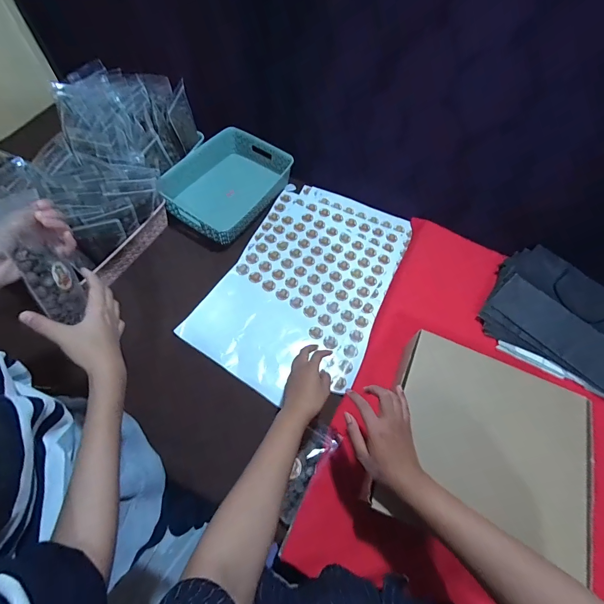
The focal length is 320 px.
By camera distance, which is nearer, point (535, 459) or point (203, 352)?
point (535, 459)

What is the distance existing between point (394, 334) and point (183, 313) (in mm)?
466

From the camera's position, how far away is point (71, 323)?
0.401 meters

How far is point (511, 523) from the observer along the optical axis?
44.9cm

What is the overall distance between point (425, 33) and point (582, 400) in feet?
2.285

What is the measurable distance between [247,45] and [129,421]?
31.50 inches

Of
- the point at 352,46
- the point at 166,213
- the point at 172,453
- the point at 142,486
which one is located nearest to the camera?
the point at 142,486

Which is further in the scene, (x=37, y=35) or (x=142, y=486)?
(x=37, y=35)

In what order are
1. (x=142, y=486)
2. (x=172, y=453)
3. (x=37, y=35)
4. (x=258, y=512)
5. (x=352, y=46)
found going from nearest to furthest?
(x=258, y=512) → (x=142, y=486) → (x=172, y=453) → (x=352, y=46) → (x=37, y=35)

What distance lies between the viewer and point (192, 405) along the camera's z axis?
63.8 centimetres

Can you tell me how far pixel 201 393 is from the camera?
656mm

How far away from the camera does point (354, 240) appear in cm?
85.3

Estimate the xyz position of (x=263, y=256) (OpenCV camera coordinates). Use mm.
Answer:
(-97, -114, 802)

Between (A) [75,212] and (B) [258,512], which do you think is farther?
(A) [75,212]

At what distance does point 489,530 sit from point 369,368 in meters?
0.326

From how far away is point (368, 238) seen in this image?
86.5 cm

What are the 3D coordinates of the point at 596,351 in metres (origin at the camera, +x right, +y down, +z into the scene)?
(0.600, 0.101, 0.657)

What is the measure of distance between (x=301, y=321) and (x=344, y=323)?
0.099m

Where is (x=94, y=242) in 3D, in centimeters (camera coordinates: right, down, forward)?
(-42.6, -12.3, 66.3)

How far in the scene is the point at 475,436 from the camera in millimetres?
491

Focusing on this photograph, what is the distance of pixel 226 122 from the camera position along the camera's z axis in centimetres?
86.9

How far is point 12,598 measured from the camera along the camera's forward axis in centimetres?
23.4

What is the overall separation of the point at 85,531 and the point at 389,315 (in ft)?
2.038
